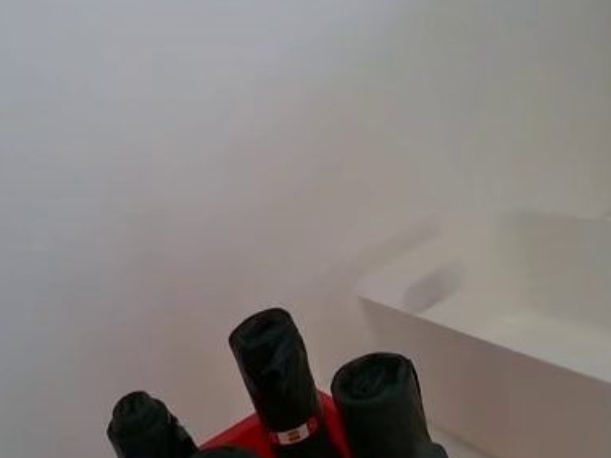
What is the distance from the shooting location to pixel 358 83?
0.600m

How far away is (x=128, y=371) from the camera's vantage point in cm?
50.6

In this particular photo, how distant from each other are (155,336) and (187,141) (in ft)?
0.535

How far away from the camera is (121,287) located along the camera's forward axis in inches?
19.64

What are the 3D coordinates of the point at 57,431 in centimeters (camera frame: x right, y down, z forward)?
(-19.5, 15.9, 47.7)

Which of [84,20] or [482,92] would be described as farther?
[482,92]

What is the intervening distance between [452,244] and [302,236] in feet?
0.446

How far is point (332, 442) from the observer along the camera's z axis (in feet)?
1.390

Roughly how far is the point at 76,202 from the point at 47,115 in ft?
0.220

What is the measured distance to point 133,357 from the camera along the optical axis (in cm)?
50.8

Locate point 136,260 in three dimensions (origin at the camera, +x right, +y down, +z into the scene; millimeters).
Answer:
(-137, 26, 503)

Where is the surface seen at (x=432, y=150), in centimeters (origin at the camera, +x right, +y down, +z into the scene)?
(12.7, -7.8, 65.7)

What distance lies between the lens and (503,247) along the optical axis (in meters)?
0.614

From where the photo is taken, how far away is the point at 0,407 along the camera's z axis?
45.2 centimetres

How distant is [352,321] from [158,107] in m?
0.277

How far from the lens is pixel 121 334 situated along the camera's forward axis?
19.74 inches

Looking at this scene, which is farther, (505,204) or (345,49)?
(505,204)

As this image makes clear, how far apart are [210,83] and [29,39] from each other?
0.142 meters

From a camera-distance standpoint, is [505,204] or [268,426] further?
[505,204]

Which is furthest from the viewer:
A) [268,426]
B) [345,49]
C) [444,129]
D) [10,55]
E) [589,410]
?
[444,129]

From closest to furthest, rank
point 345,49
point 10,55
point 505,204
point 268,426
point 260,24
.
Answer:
point 268,426
point 10,55
point 260,24
point 345,49
point 505,204

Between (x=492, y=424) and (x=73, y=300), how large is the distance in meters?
0.321

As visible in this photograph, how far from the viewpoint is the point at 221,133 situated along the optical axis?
53.4 cm
